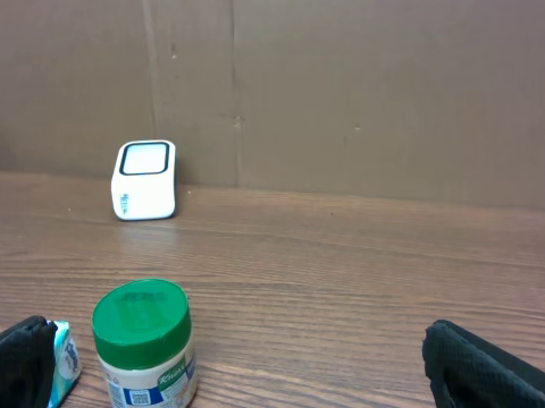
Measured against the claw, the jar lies left.
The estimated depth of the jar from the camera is 24.7 centimeters.
